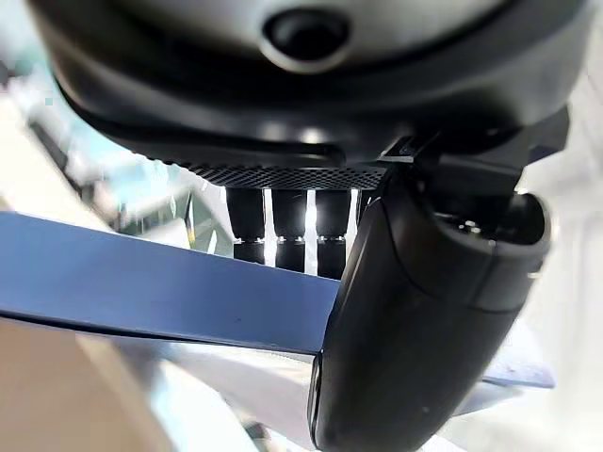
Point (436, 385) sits 2.7 in from the camera.
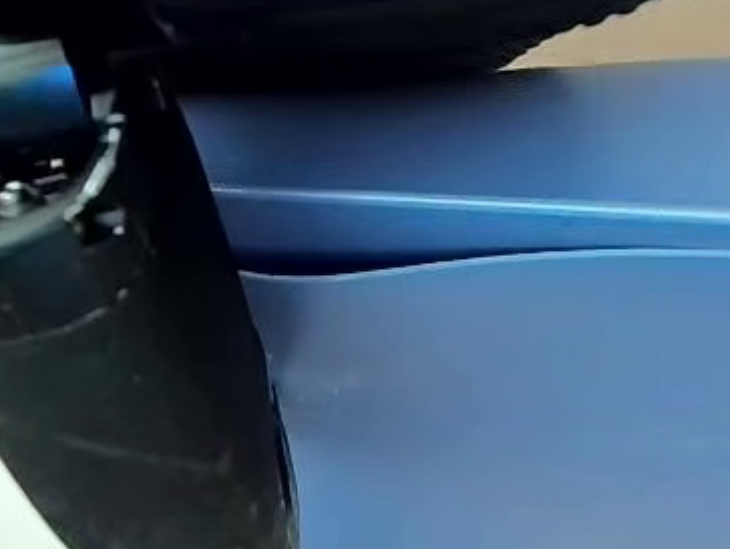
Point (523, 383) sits 4.3 in from the camera.
